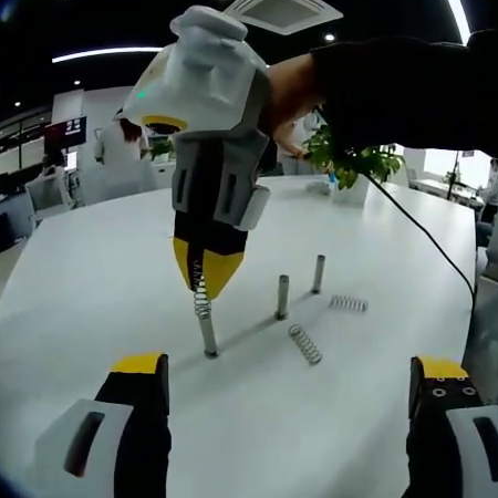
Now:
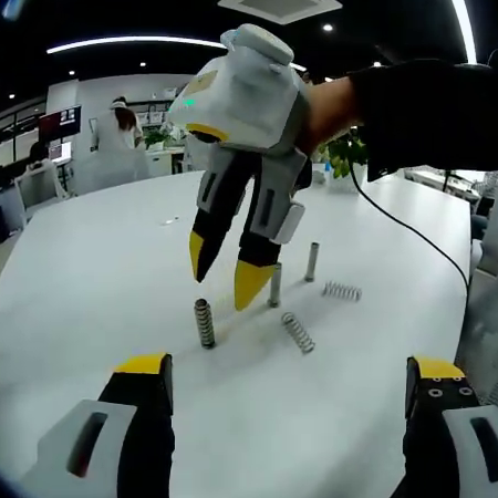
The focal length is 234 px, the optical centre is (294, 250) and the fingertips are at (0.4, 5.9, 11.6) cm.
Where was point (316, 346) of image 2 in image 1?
[323, 357]
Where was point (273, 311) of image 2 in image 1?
[280, 323]
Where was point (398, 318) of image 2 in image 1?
[404, 327]
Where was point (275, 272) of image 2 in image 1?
[281, 284]
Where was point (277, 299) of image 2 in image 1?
[284, 311]
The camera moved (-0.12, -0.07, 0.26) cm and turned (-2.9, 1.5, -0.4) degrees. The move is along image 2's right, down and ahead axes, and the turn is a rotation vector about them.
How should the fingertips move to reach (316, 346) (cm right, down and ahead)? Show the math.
Same point in image 1: (323, 357)
Lens distortion: small
With the camera's turn undone = (323, 357) rotated by (2.9, -1.5, 0.4) degrees = (316, 343)
Parallax in y = 343 - 346 = -3 px, too small to triangulate
Depth: about 23.3 cm
Right of the camera: about 2.3 cm
Down from the camera: about 10.2 cm
From the fingertips = (right, down, depth) - fingertips = (2.3, 10.2, 23.3) - (0.4, 5.9, 11.6) = (1.9, 4.3, 11.7) cm
Would the fingertips close on that exact spot? no
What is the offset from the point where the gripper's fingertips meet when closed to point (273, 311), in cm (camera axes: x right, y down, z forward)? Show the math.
Same point in image 1: (280, 323)
Lens distortion: small
With the camera's turn undone = (280, 323) rotated by (2.9, -1.5, 0.4) degrees = (274, 310)
Parallax in x = 274 - 273 = 1 px, too small to triangulate
Depth: about 27.5 cm
Right of the camera: about -2.5 cm
Down from the camera: about 7.4 cm
From the fingertips = (right, down, depth) - fingertips = (-2.5, 7.4, 27.5) - (0.4, 5.9, 11.6) = (-2.9, 1.5, 15.9) cm
Would the fingertips close on that exact spot? no
